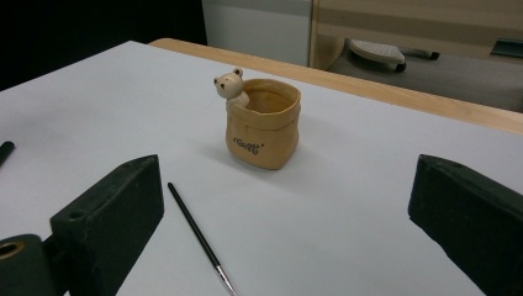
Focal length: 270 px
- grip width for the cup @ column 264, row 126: 0.075 meters
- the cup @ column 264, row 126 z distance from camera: 0.260 meters
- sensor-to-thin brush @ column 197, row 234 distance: 0.241 meters
